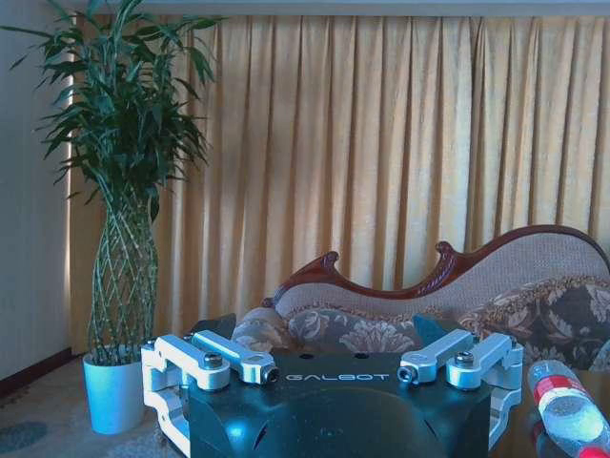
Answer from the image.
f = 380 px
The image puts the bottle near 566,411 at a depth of 1.5 feet.
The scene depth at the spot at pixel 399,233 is 7.9 feet.
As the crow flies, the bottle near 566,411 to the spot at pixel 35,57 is 9.4 feet.
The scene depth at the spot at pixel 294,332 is 5.4 feet.
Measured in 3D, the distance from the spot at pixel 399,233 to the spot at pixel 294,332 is 3.6 feet.
